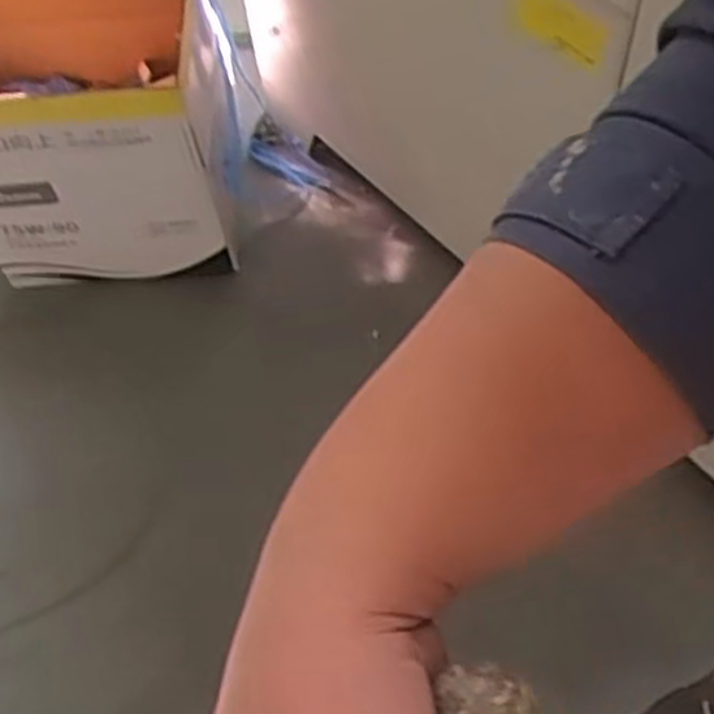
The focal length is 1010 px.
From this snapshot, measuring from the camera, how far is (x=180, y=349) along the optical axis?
56.96 inches

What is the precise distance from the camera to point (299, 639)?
0.801 ft

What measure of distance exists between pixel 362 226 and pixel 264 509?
20.98 inches

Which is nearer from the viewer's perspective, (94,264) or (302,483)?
(302,483)

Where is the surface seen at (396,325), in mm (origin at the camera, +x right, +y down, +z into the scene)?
(55, -44, 1440)

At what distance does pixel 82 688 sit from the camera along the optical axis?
1301mm

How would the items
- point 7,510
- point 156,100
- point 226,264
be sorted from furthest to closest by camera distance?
point 226,264
point 7,510
point 156,100

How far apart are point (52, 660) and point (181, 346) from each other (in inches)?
17.99

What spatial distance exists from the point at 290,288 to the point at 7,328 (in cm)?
43.2

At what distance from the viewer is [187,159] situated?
1299 mm

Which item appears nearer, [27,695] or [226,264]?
[27,695]

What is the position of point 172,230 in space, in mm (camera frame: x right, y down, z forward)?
(-257, -176, 1404)

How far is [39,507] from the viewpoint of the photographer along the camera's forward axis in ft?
4.45

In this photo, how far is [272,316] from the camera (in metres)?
1.47

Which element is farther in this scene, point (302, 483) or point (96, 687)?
point (96, 687)

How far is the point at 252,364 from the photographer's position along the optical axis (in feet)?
4.64

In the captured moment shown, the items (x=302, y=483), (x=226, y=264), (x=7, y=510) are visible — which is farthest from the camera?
(x=226, y=264)

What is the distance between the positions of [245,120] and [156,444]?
532mm

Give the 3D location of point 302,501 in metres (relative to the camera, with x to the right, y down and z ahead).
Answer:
(-0.015, 0.038, 0.269)

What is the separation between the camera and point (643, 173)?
10.83 inches

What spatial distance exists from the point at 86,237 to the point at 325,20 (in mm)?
447

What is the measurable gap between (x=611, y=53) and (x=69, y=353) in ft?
2.97

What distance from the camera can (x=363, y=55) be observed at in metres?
1.39
